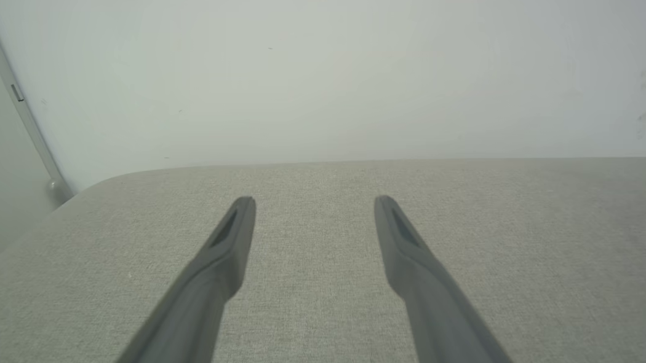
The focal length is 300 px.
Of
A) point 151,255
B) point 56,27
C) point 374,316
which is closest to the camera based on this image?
point 374,316

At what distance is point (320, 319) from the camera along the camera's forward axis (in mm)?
231

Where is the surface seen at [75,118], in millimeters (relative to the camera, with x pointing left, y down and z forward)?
(566, -144, 679)

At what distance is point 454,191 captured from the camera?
0.39m

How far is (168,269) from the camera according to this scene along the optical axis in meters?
0.28

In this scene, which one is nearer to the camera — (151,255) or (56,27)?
(151,255)

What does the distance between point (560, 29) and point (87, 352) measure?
85.8 cm

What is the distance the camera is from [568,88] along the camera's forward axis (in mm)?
633

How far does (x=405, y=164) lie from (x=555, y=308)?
283 millimetres

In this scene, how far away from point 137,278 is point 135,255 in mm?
36

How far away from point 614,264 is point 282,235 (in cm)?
31.7

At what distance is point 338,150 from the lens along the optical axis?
70.7cm

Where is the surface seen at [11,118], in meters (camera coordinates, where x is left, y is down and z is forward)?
(0.669, -0.135, 0.623)

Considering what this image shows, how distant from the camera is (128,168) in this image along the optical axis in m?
0.75

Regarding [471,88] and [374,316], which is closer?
[374,316]

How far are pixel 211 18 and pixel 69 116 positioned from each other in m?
0.41

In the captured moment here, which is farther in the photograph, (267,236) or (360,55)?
(360,55)

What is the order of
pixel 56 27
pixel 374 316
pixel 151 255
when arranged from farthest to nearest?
pixel 56 27, pixel 151 255, pixel 374 316

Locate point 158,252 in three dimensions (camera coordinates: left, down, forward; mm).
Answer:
(167, 73, 306)

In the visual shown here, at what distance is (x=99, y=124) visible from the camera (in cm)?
68.7

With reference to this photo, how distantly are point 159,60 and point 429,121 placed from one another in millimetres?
587

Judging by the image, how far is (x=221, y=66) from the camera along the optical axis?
0.62 metres

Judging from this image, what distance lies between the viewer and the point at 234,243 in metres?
0.09
